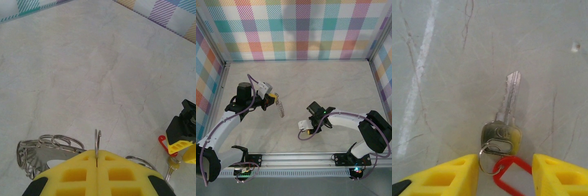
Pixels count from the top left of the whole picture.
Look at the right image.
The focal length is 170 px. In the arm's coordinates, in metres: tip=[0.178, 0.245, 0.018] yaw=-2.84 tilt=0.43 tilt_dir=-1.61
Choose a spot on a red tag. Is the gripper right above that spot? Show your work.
Red tag: at (513, 178)
Spot straight below the gripper: (502, 156)
Error right in the image ≈ 0.008 m
Error up in the image ≈ -0.015 m
Image right, in the arm's axes = (cos(yaw), sin(yaw)) = (cos(-2.84), sin(-2.84)) = (-0.955, -0.297)
Image up, in the arm's axes = (-sin(yaw), cos(yaw)) = (0.297, -0.955)
Move = error right × image right + error up × image up = 0.008 × (-0.955, -0.297) + (-0.015) × (0.297, -0.955) = (-0.012, 0.012) m
New position = tip + move = (0.178, 0.245) + (-0.012, 0.012) = (0.166, 0.257) m
Distance to move = √((-0.012)² + 0.012²) = 0.017 m
Lined up (within 0.02 m)? 0.017 < 0.02, so yes
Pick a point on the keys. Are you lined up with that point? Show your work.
Keys: at (507, 109)
Spot straight below the gripper: (502, 156)
Error right in the image ≈ 0.004 m
Error up in the image ≈ 0.029 m
Image right, in the arm's axes = (cos(yaw), sin(yaw)) = (cos(-2.84), sin(-2.84)) = (-0.955, -0.297)
Image up, in the arm's axes = (-sin(yaw), cos(yaw)) = (0.297, -0.955)
Move = error right × image right + error up × image up = 0.004 × (-0.955, -0.297) + 0.029 × (0.297, -0.955) = (0.005, -0.029) m
New position = tip + move = (0.178, 0.245) + (0.005, -0.029) = (0.183, 0.216) m
Distance to move = √(0.005² + (-0.029)²) = 0.029 m
Lined up (within 0.02 m)? 0.029 ≥ 0.02, so no
